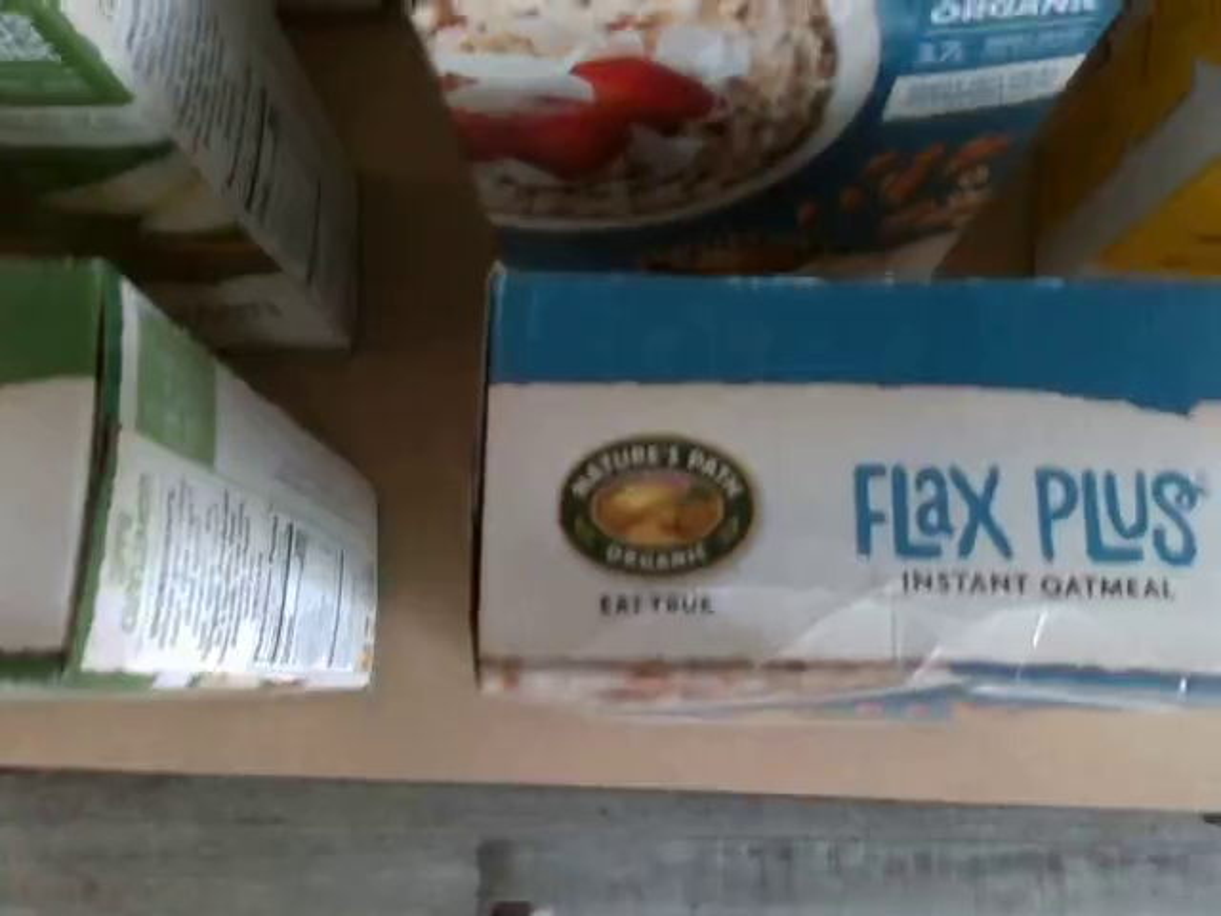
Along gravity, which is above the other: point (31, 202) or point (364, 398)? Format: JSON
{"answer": "point (31, 202)"}

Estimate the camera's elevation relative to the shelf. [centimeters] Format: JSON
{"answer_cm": 37.5}

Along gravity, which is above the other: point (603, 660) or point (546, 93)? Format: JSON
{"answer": "point (603, 660)"}

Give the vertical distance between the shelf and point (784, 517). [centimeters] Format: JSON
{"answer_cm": 20.6}

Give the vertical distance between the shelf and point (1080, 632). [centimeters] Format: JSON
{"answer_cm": 20.7}

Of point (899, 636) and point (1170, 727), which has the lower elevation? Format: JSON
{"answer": "point (1170, 727)"}

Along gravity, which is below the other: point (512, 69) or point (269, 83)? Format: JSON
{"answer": "point (269, 83)"}

